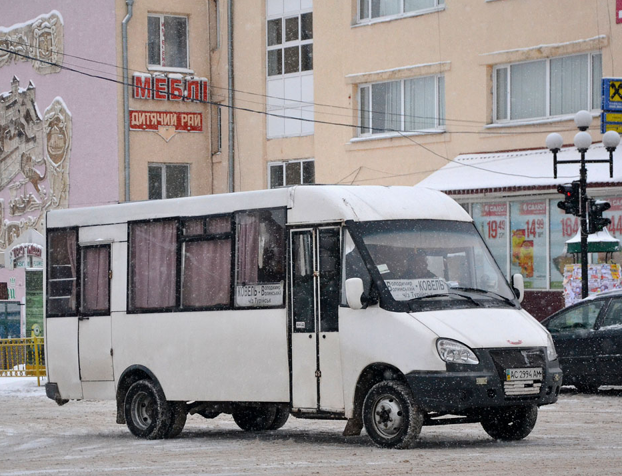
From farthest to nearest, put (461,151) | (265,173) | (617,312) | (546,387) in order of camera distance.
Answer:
(265,173)
(461,151)
(617,312)
(546,387)

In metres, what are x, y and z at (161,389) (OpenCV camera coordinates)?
(-1.68, 1.69, 14.71)

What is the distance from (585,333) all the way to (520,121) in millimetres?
12019

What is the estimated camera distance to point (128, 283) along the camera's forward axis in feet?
50.1

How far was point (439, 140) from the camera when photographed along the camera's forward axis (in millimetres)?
32705

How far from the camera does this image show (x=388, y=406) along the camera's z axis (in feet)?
40.9

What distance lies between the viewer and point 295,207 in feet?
44.3

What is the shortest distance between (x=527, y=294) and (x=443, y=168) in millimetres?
3950

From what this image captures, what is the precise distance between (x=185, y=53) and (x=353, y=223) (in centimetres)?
2806

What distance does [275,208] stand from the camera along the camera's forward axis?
13711mm

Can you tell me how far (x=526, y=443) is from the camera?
1294 centimetres

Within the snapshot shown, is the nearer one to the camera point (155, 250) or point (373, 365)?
point (373, 365)

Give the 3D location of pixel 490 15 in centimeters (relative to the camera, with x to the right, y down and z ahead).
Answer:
(427, -530, 3142)

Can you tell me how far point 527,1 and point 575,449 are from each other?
65.5ft

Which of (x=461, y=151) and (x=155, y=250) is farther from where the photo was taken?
(x=461, y=151)

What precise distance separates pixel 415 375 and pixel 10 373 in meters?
17.8

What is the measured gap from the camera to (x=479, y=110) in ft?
104

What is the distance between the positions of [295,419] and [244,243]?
4398mm

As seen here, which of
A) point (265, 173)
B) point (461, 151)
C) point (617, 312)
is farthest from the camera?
point (265, 173)

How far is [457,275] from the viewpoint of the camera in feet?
43.2

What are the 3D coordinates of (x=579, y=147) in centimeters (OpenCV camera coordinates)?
(489, -166, 2404)

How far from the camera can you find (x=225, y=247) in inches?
560
